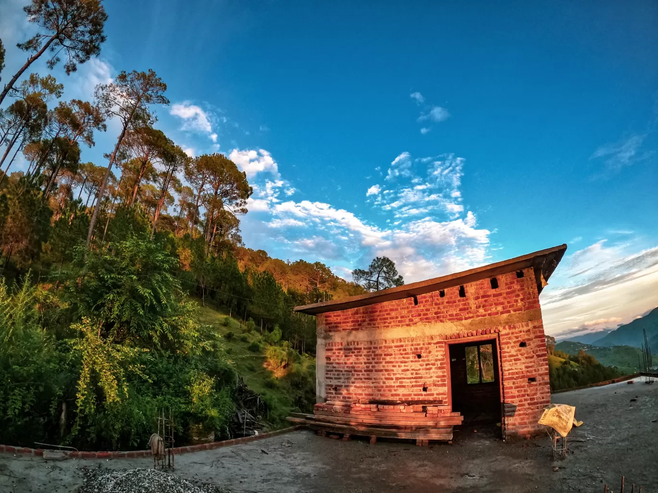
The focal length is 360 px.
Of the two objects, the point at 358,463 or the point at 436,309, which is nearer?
the point at 358,463

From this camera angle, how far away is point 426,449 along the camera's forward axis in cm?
805

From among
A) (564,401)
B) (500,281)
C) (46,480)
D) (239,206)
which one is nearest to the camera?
(46,480)

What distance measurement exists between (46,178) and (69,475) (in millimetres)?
30890

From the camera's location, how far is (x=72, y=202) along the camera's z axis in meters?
25.2

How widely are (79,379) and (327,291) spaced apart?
30.2 metres

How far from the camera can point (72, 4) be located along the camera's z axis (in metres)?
16.9

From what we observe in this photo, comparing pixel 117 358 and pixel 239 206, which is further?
pixel 239 206

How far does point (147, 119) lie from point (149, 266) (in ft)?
55.7

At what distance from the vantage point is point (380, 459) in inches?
308

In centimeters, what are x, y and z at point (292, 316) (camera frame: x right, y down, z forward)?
(-310, 594, 3028)

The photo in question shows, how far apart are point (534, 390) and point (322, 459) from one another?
4955mm

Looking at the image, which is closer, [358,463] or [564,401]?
[358,463]

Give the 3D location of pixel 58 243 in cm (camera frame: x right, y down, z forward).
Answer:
(-1563, -18, 2075)

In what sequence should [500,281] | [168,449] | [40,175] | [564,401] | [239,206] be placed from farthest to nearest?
[239,206]
[40,175]
[564,401]
[500,281]
[168,449]

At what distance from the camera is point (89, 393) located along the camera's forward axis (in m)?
7.65

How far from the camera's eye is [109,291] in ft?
29.5

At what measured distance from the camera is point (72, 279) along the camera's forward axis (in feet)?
30.0

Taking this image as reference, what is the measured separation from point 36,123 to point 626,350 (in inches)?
2186

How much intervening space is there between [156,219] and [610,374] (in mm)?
33717

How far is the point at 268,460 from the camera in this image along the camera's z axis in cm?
803

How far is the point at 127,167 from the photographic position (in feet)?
109

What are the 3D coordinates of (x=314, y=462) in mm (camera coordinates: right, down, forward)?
(-320, 4731, 7844)
